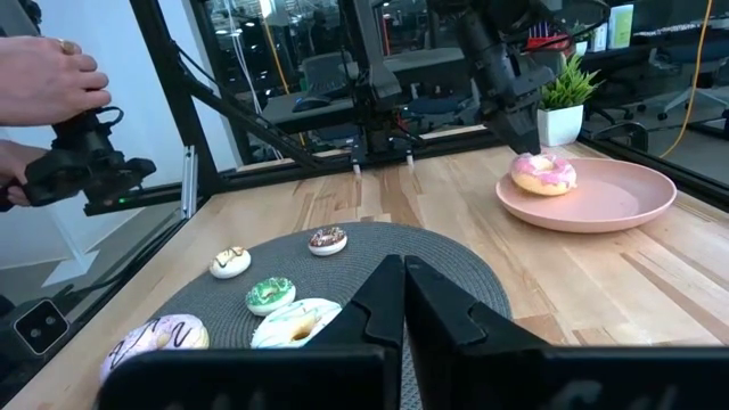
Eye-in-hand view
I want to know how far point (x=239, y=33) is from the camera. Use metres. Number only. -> 3.02
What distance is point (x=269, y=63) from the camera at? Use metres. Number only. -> 3.13
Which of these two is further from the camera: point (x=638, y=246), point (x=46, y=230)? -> point (x=46, y=230)
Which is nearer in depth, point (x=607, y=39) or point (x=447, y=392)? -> point (x=447, y=392)
